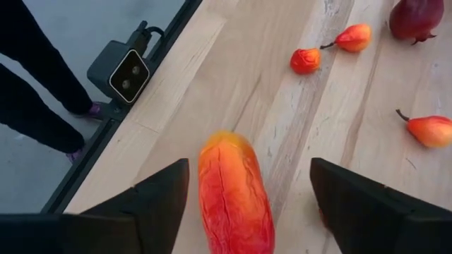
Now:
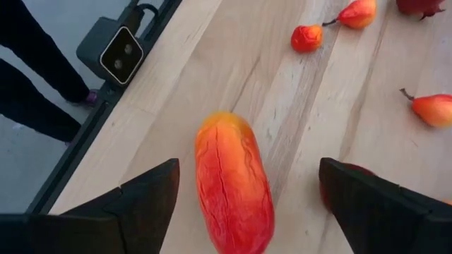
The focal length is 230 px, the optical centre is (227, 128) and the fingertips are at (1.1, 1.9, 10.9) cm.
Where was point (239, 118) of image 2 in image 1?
[240, 137]
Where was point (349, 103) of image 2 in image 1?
[347, 123]
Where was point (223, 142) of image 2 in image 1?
[225, 162]
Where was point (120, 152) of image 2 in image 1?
[125, 167]
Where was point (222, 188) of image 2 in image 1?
[224, 207]
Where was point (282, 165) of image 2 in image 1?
[283, 183]
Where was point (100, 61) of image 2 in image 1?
[109, 81]
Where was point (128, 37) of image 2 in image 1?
[136, 59]
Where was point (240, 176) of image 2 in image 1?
[241, 195]
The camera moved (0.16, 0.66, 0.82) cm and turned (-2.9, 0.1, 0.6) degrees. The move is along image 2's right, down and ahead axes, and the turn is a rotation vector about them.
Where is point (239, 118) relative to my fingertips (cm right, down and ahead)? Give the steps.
Match in image 1: (240, 137)
Lens distortion: small
With the camera's turn undone = (240, 137) rotated by (2.9, -0.1, -0.6) degrees = (240, 125)
Shift in y = 125 − 118 = 7 px, too small to triangulate
Depth ≈ 19.2 cm
Right of the camera = (x − centre x) × depth / focal length = (239 − 227) × 19.2 / 230 = 1.0 cm
Down from the camera = (y − centre y) × depth / focal length = (118 − 128) × 19.2 / 230 = -0.8 cm
Offset = (right, down, depth) − fingertips = (1.0, -0.8, 19.2) − (1.1, 1.9, 10.9) = (-0.1, -2.7, 8.3) cm
Between the fingers? no
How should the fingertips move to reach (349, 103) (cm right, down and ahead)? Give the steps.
Match in image 1: (347, 123)
Lens distortion: small
With the camera's turn undone = (347, 123) rotated by (2.9, -0.1, -0.6) degrees = (347, 110)
Shift in y = 110 − 103 = 7 px, too small to triangulate
Depth ≈ 23.3 cm
Right of the camera = (x − centre x) × depth / focal length = (349 − 227) × 23.3 / 230 = 12.4 cm
Down from the camera = (y − centre y) × depth / focal length = (103 − 128) × 23.3 / 230 = -2.5 cm
Offset = (right, down, depth) − fingertips = (12.4, -2.5, 23.3) − (1.1, 1.9, 10.9) = (11.3, -4.4, 12.4) cm
Between the fingers? no
